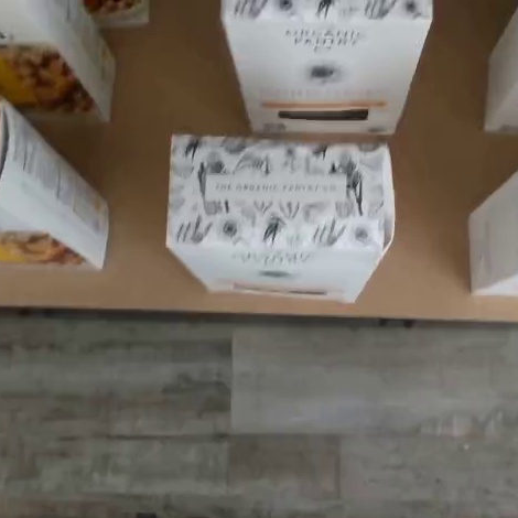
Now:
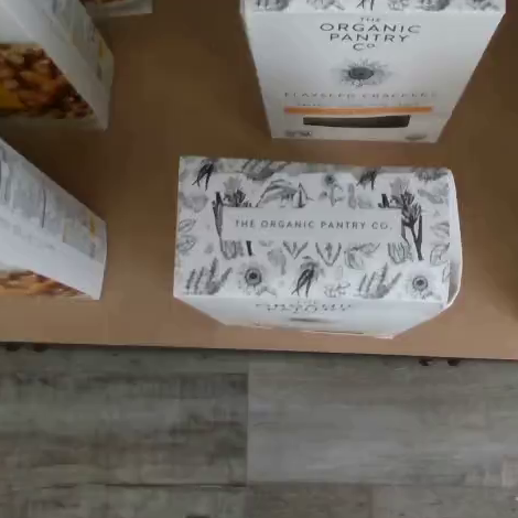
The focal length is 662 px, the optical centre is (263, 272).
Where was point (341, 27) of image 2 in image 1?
[302, 32]
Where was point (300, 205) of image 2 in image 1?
[266, 172]
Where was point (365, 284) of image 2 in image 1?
[318, 235]
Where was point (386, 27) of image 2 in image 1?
[339, 32]
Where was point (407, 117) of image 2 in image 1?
[366, 111]
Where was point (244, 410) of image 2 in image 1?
[228, 371]
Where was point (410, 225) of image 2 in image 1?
[353, 187]
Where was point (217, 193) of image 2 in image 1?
[201, 163]
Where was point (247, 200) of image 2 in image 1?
[225, 168]
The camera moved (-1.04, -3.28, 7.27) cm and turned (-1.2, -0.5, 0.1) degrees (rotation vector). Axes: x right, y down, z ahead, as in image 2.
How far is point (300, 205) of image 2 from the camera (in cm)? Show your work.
Match in image 1: (266, 172)
Lens distortion: small
Corrected for the turn = (266, 172) rotated by (1.2, 0.5, -0.1) degrees = (272, 158)
Shift in y = 158 - 205 = -47 px
Pixels from centre = 158 - 272 = -114 px
Depth = (focal length * move down - pixels from centre * move ahead) / shift = (662 * (-3.28) - (-114) * 7.27) / (-47) = (-2171.36 - (-828.78)) / (-47) = -1342.58 / (-47) = 28.6 cm
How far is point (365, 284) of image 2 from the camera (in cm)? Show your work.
Match in image 1: (318, 235)
Lens distortion: small
Corrected for the turn = (318, 235) rotated by (1.2, 0.5, -0.1) degrees = (324, 221)
Shift in y = 221 - 284 = -63 px
Pixels from centre = 221 - 272 = -51 px
Depth = (focal length * move down - pixels from centre * move ahead) / shift = (662 * (-3.28) - (-51) * 7.27) / (-63) = (-2171.36 - (-370.77)) / (-63) = -1800.59 / (-63) = 28.6 cm
